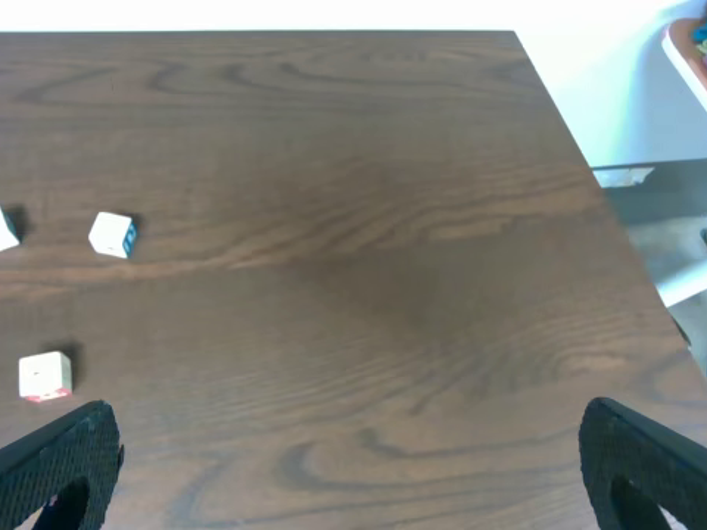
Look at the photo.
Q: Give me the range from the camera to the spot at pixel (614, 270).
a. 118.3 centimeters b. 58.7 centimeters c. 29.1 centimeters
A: b
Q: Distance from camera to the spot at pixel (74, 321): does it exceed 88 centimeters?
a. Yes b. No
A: b
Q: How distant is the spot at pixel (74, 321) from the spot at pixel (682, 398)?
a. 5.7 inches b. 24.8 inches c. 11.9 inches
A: b
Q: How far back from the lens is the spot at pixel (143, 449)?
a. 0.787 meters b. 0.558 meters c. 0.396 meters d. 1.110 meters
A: c
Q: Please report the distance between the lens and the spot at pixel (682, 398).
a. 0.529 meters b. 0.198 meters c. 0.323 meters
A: a
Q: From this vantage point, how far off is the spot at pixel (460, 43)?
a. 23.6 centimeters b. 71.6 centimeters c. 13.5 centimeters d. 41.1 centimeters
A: b
